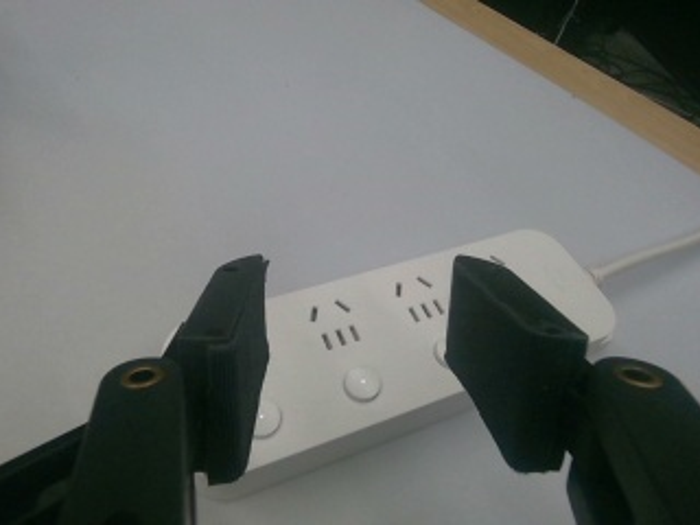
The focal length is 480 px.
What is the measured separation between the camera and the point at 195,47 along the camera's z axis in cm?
38.1

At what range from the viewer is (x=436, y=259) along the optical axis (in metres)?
0.237

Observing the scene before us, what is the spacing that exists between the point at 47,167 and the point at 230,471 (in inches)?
11.05

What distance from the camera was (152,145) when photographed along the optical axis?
0.995 feet

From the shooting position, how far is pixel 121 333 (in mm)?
220

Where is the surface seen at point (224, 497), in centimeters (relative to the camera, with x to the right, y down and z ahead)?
(-5.0, 9.3, 18.3)

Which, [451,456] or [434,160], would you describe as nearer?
[451,456]

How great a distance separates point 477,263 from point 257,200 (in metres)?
0.209

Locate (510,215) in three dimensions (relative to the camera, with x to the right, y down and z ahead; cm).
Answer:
(10.1, -3.0, 31.1)

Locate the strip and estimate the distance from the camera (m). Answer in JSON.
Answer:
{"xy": [412, 329], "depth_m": 0.211}

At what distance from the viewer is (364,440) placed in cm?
19.4

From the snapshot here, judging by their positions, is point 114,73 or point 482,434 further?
point 114,73

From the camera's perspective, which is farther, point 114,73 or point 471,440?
point 114,73

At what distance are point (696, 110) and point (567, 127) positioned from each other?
67.84 inches

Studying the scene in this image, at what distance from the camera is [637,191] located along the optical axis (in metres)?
0.341

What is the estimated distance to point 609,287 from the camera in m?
0.285

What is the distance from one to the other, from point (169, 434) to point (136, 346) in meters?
0.183

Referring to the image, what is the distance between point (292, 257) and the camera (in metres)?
0.265
